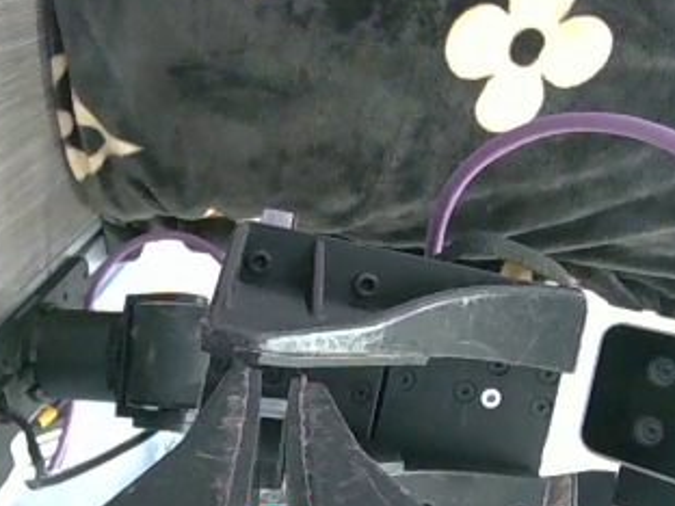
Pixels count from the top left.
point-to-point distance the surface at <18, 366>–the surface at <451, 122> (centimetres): 33.1
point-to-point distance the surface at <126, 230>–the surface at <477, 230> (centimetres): 30.2
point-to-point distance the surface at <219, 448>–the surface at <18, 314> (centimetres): 49.5
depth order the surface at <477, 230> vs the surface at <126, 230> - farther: surface at <126, 230>
